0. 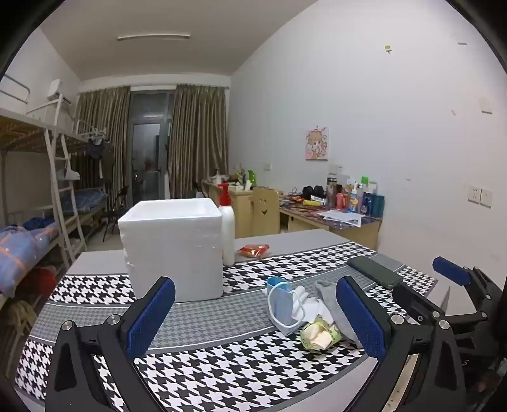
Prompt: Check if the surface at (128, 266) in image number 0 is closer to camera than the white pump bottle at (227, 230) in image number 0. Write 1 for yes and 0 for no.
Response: 1

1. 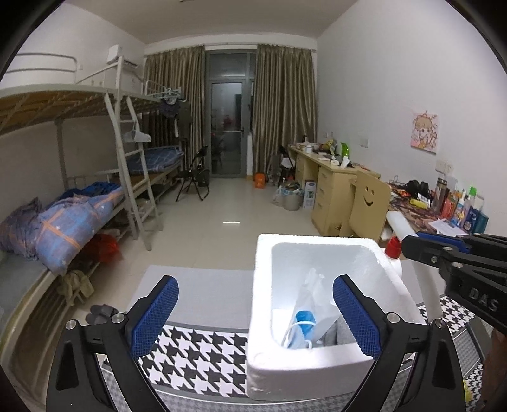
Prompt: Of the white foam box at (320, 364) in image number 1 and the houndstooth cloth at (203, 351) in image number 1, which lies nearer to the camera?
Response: the white foam box

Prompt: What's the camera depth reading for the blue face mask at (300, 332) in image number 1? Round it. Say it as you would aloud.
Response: eighteen centimetres

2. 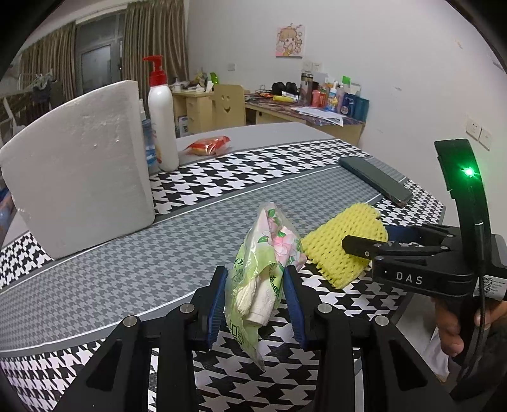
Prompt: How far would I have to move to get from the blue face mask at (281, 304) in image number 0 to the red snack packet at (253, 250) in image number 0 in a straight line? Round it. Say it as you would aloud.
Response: twenty-nine centimetres

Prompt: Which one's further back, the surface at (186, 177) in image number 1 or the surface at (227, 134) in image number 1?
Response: the surface at (227, 134) in image number 1

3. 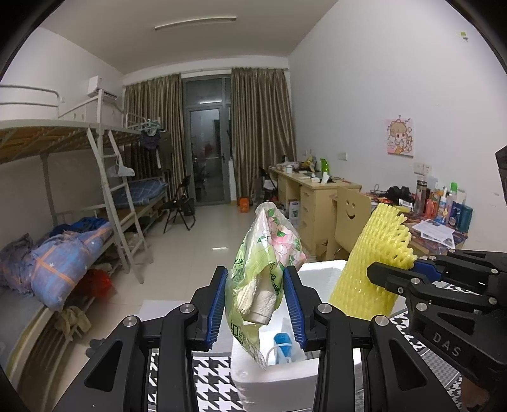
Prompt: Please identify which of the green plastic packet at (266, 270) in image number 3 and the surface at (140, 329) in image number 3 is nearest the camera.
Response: the surface at (140, 329) in image number 3

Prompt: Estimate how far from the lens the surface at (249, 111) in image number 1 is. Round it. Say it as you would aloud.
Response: three hundred twenty-five centimetres

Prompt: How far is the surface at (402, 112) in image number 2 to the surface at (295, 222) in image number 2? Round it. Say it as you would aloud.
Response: one hundred seven centimetres

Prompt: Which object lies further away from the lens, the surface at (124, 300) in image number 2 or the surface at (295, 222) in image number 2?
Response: the surface at (295, 222) in image number 2

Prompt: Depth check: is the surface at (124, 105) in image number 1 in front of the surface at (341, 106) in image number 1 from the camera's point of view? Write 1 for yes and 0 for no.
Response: 1

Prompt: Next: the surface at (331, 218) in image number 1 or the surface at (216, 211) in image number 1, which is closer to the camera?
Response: the surface at (331, 218) in image number 1

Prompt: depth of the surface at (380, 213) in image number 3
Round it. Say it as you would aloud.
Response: fifteen centimetres

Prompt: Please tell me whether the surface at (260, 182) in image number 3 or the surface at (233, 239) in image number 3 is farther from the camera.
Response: the surface at (260, 182) in image number 3

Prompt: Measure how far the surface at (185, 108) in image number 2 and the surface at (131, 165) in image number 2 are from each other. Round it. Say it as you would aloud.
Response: two hundred forty-one centimetres

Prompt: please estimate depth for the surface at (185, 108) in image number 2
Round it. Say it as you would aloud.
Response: two hundred two centimetres

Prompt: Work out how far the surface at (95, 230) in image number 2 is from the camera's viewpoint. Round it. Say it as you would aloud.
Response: sixteen centimetres

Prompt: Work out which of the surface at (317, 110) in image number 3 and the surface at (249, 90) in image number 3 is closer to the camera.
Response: the surface at (317, 110) in image number 3

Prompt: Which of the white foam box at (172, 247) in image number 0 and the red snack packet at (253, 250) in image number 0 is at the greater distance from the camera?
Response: the red snack packet

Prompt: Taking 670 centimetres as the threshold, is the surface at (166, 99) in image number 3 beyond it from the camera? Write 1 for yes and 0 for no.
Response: 0

